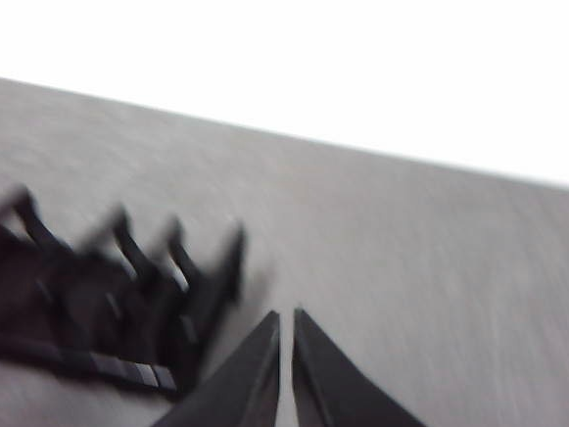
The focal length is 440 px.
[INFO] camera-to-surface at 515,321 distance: 40 centimetres.
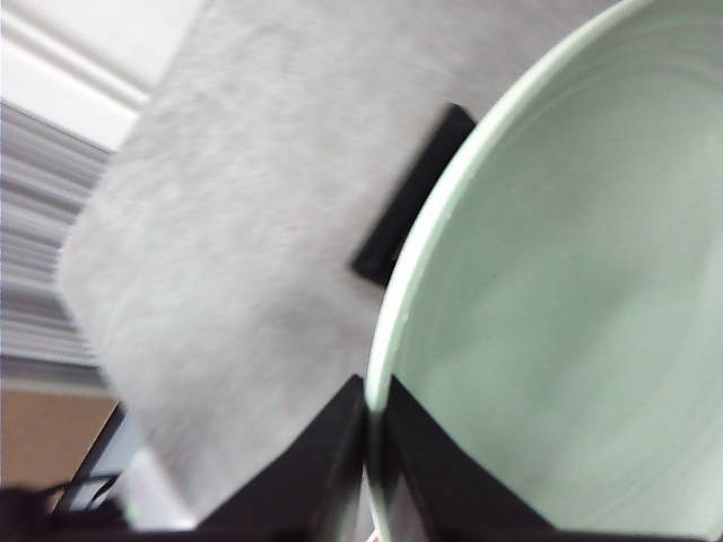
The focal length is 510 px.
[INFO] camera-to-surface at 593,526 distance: 17 centimetres.
